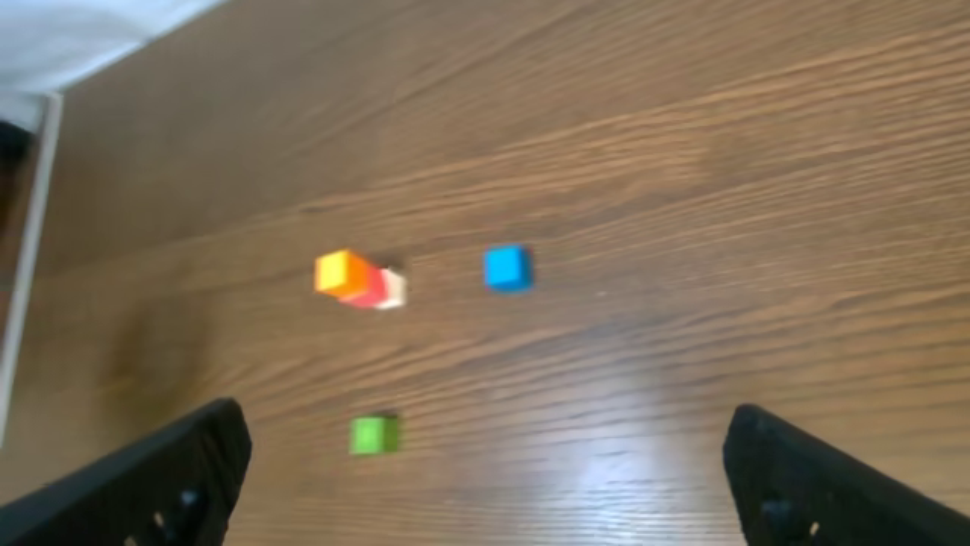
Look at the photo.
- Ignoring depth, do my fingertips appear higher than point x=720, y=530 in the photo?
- yes
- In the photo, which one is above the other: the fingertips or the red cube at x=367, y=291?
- the red cube at x=367, y=291
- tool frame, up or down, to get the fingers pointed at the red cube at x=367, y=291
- down
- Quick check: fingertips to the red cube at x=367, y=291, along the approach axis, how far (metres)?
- 0.26m
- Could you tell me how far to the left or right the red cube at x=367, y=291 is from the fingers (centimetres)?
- 10cm left
